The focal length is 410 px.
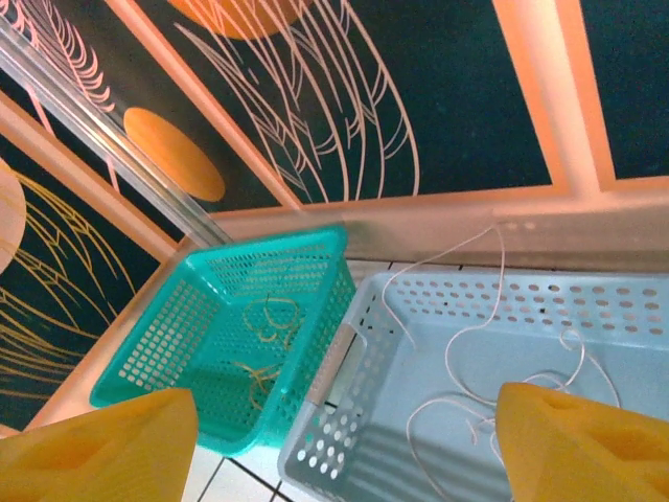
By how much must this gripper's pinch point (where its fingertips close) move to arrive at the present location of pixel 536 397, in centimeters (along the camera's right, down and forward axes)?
(3.7, -0.7, -1.4)

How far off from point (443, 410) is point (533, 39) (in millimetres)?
301

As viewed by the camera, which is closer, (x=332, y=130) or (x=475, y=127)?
(x=475, y=127)

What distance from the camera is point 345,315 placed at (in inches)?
16.01

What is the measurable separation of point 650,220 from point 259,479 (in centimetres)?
43.8

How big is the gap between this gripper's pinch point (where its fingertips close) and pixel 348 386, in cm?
31.3

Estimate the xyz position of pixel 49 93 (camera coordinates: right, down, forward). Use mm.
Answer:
(-400, -227, 574)

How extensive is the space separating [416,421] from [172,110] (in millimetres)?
455

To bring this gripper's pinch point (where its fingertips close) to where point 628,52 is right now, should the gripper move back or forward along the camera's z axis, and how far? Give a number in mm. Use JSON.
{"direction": "forward", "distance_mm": 139}

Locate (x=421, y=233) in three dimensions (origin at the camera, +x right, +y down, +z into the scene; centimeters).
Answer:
(9.9, -2.4, 46.9)

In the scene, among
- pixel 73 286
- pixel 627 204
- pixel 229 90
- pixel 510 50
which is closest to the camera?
pixel 510 50

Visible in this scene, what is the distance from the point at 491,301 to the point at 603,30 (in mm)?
217

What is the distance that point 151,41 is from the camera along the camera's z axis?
42.7 cm

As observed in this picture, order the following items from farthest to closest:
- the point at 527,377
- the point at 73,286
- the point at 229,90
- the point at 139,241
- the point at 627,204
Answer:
the point at 139,241 > the point at 73,286 > the point at 229,90 > the point at 527,377 > the point at 627,204

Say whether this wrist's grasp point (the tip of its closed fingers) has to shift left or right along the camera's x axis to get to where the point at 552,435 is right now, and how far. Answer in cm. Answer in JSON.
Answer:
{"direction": "right", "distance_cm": 3.5}

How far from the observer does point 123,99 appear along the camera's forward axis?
55.0cm

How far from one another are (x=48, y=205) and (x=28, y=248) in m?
0.07

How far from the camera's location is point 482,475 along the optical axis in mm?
323

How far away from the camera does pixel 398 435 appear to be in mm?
384

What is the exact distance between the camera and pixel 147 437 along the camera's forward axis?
0.07 meters

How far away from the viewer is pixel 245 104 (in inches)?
17.18

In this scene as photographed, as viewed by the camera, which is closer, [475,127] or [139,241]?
[475,127]

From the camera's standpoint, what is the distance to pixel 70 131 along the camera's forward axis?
2.001 ft

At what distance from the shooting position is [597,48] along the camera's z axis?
238 mm

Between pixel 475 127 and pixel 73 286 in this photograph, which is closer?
pixel 475 127

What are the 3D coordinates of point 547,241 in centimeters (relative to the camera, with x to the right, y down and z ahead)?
(19.8, -1.3, 38.2)

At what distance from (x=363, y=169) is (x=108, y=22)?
0.31 meters
